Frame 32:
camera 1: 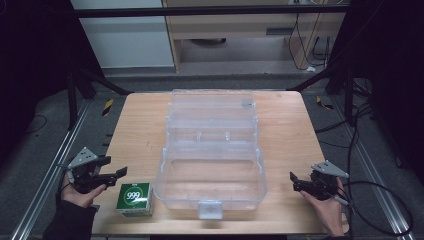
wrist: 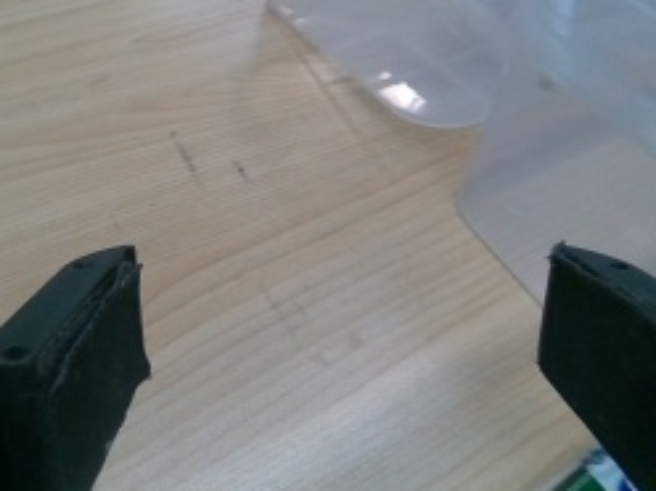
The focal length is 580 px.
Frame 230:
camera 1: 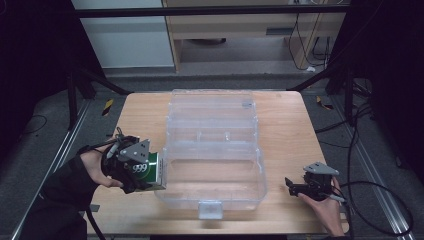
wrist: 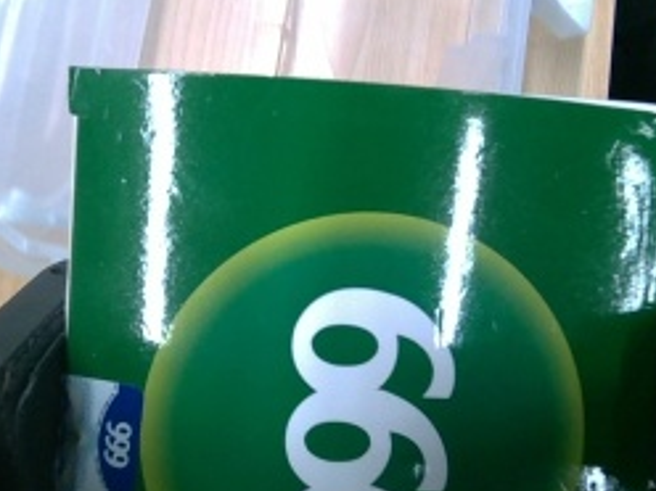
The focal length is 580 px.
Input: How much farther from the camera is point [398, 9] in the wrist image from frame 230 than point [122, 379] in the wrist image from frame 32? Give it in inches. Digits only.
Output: 8.4
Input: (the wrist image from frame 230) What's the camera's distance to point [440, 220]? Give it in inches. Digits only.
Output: 2.9
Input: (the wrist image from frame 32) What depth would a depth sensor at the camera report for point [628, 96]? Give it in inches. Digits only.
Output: 7.0
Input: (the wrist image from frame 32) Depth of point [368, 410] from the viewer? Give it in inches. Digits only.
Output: 8.3
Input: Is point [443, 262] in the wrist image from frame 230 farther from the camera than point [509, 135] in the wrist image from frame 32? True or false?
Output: false
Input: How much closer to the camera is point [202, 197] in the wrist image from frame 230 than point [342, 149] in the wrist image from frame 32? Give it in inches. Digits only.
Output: 8.6
